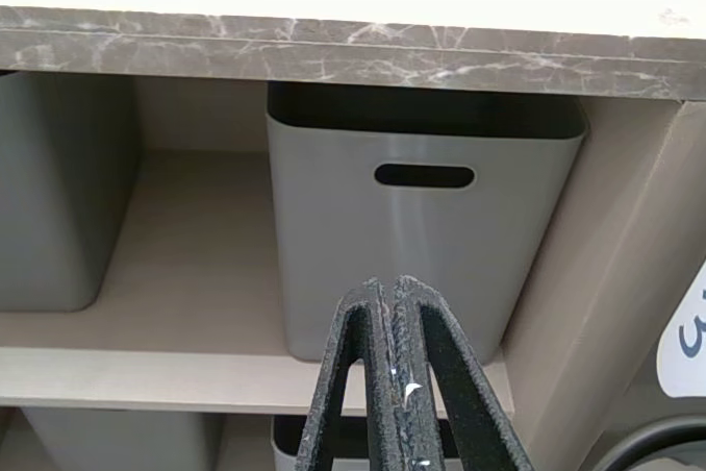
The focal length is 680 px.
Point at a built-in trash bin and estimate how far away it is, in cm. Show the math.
Pixel: (417, 171)
Edges: (276, 221), (547, 222)
Apparent span = √((547 − 276)² + (222 − 221)²) = 271 px
Actual span ≈ 23.1 cm
Distance = focal length × actual span / apparent span = 680 × 23.1 / 271 = 58.0 cm
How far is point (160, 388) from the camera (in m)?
0.71
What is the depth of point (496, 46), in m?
0.37
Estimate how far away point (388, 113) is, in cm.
53.1
